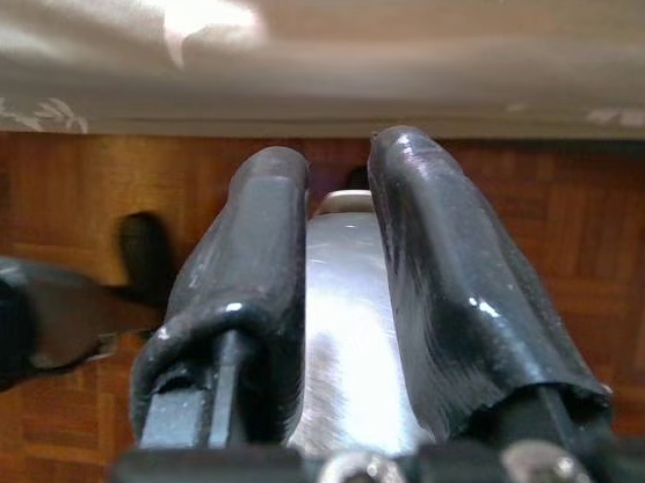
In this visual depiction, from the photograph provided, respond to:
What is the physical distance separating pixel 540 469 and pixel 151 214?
28.53 inches

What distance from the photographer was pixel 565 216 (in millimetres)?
685

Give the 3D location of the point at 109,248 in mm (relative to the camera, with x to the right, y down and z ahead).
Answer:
(-339, 11, 736)

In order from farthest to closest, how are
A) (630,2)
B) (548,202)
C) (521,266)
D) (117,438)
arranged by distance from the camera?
(117,438), (548,202), (630,2), (521,266)

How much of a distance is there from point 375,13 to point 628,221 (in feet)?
2.125

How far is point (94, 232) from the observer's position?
730 millimetres

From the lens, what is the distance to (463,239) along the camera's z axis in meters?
0.061

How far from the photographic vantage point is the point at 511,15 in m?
0.199

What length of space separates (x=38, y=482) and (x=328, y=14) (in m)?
1.001

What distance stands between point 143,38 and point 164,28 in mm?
14

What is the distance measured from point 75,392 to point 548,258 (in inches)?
31.89

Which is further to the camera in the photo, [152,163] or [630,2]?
[152,163]

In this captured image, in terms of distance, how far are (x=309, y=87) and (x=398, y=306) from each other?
19.9 cm

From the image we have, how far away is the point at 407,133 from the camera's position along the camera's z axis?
8.4 cm

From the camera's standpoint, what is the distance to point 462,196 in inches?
2.62

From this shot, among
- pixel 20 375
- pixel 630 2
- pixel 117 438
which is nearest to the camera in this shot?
pixel 630 2

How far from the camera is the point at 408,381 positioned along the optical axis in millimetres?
78

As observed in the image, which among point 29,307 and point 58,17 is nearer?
point 58,17

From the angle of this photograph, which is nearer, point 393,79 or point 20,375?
point 393,79

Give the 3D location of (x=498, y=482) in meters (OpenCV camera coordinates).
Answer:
(0.020, 0.027, 0.052)

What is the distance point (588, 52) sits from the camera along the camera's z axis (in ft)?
0.687

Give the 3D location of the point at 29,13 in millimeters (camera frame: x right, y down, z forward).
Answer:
(-153, -120, 238)

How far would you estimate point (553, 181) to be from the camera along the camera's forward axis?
2.208ft
